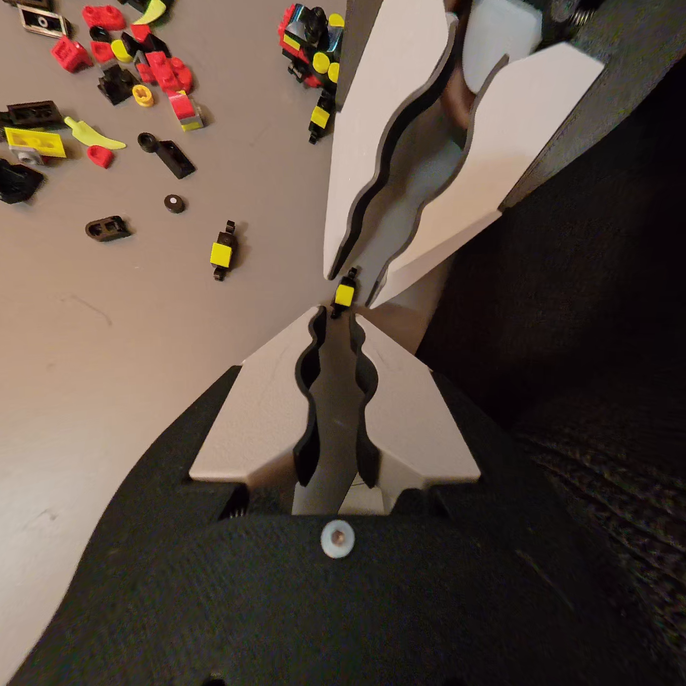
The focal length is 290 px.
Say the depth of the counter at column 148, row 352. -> 13.1 centimeters
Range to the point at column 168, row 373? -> 13.3 centimeters
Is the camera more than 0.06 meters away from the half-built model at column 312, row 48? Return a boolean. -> true
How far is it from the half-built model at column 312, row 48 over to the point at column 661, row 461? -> 21.3 centimeters
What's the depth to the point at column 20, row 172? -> 11.9 centimeters
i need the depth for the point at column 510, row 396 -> 13.9 centimeters
